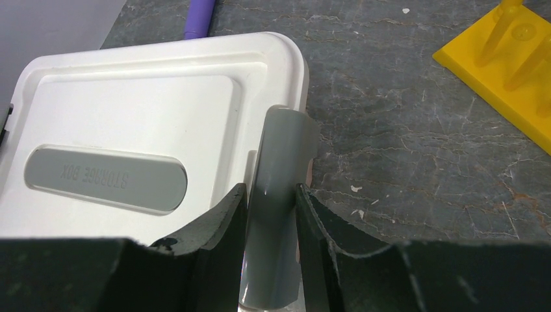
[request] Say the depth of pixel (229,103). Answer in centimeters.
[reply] 17.3 cm
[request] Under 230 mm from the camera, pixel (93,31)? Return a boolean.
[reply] false
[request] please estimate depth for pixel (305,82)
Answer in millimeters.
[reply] 162 mm
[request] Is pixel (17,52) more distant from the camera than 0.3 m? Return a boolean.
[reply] true
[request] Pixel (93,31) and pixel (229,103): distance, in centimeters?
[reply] 53.3 cm
